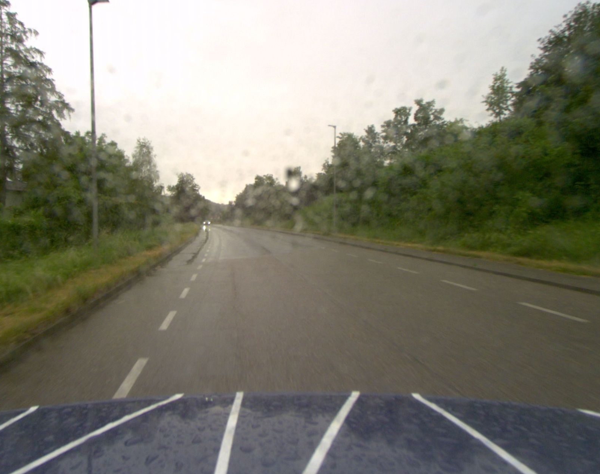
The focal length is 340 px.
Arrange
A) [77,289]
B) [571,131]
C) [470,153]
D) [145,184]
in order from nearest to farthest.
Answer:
[77,289]
[571,131]
[470,153]
[145,184]

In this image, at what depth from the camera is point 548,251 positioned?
10.8m

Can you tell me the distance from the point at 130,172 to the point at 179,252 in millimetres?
20584

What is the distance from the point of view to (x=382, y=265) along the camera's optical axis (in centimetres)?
1143

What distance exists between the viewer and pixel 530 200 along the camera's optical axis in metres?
13.0

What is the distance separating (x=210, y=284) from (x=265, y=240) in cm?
1582

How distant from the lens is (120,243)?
10.6 m

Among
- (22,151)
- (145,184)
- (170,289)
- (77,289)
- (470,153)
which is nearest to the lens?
(77,289)

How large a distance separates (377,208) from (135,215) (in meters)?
18.7

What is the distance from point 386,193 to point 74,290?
1957cm

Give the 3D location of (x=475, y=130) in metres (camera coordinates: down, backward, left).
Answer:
(-6.47, -22.60, -10.24)

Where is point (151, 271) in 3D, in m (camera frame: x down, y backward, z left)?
(1.09, -10.13, 4.68)

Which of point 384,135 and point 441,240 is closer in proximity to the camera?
point 441,240

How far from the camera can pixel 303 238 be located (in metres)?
25.1

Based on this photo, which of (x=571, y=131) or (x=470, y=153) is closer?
(x=571, y=131)

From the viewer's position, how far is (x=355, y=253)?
1541 centimetres

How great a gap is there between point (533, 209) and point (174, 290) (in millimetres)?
12090

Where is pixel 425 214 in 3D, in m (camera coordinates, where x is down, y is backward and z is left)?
(-1.20, -18.79, -6.11)

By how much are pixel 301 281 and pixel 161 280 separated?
13.0 feet

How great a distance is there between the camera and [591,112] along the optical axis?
11.9 m

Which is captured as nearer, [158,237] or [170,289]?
[170,289]

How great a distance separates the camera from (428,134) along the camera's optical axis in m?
32.3

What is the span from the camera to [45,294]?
5977 millimetres
